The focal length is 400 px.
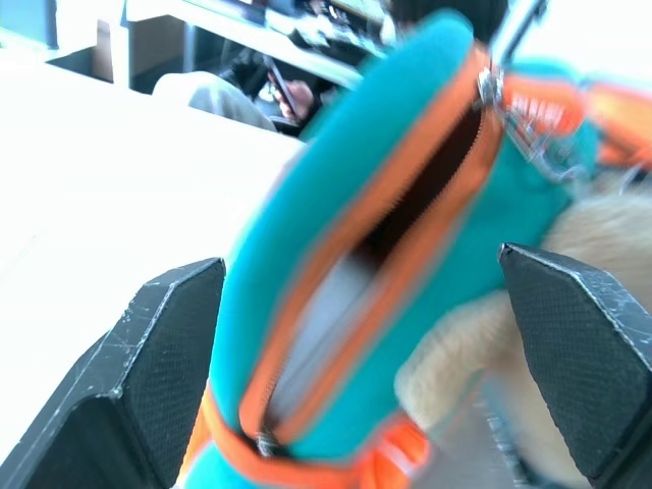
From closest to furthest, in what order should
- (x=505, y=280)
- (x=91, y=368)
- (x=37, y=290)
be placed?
(x=91, y=368) → (x=505, y=280) → (x=37, y=290)

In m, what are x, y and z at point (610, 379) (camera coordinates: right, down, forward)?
(0.048, 0.022, 0.067)

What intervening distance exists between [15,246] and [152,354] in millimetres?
321

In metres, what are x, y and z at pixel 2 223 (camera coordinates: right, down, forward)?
(-0.261, -0.018, 0.319)

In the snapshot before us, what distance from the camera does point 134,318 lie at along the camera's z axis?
6.9cm

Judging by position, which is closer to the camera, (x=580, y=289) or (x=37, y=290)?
(x=580, y=289)

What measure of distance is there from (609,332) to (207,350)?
81mm

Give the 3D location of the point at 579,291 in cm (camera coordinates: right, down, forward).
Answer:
(4.8, 0.9, 7.5)

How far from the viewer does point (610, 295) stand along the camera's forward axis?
0.07 m

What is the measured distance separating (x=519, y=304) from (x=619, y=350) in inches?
1.26

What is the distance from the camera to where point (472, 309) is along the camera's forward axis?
110 mm

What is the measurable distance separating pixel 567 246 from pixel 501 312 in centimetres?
2.5

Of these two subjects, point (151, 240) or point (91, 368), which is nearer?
point (91, 368)

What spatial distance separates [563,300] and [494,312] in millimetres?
30

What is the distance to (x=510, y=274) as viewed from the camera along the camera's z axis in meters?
0.10

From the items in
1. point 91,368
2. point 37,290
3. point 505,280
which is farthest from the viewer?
point 37,290

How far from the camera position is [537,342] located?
0.292ft

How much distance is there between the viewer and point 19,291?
28.0cm

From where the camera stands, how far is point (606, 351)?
6.8cm

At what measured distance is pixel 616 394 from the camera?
65mm

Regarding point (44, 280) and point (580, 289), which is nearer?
point (580, 289)

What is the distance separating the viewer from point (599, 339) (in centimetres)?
6.9

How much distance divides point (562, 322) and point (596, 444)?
22 mm
